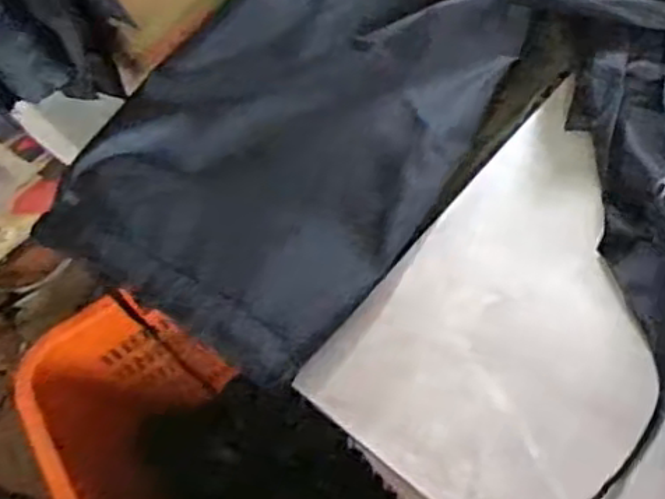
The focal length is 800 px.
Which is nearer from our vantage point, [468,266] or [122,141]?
[468,266]

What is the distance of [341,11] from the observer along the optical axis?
0.649 m

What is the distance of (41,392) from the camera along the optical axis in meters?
1.077

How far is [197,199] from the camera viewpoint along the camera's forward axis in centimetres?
59.0

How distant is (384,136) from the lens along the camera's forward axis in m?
0.581

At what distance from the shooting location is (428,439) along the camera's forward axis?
1.595ft

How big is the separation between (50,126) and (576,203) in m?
0.406

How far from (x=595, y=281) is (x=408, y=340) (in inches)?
4.90

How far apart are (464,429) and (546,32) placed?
0.322m

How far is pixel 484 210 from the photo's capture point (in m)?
0.548

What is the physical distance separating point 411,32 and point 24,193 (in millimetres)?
583

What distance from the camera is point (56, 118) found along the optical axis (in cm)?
65.2

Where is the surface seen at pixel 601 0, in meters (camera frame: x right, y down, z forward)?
(0.191, -0.176, 0.529)

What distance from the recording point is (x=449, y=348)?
506 mm

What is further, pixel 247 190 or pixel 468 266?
pixel 247 190

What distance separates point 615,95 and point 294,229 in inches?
9.37

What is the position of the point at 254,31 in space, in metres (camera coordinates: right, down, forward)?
(-0.061, -0.176, 0.646)

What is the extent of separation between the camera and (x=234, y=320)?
51.0 centimetres

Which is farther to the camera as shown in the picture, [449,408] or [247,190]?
[247,190]

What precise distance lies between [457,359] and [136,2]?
38.6cm

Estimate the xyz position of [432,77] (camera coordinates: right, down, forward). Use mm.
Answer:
(75, -128, 586)
